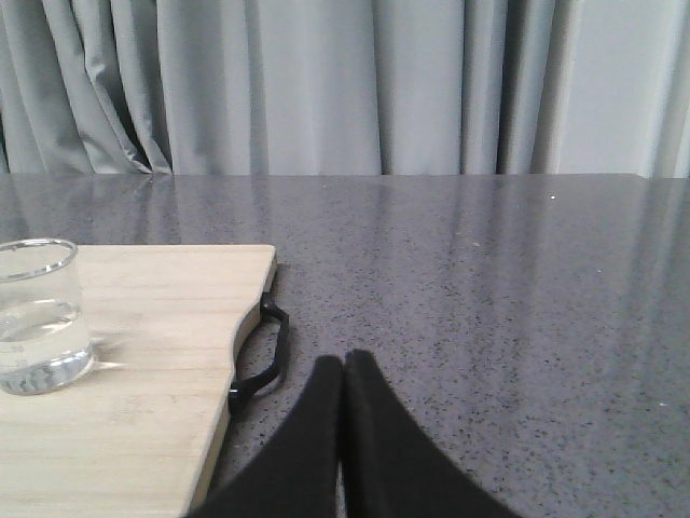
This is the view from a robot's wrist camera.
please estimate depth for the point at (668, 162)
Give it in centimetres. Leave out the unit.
72.4
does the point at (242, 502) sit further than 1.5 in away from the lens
yes
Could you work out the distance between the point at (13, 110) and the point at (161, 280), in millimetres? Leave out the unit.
523
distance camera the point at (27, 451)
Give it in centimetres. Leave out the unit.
20.8
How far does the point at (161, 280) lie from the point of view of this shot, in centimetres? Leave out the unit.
36.3
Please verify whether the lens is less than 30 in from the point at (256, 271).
yes
